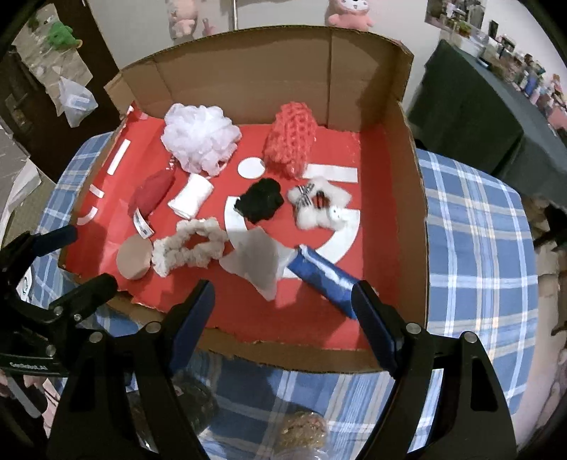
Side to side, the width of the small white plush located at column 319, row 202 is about 5.5 centimeters.
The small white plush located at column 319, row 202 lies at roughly 20.7 centimeters from the camera.
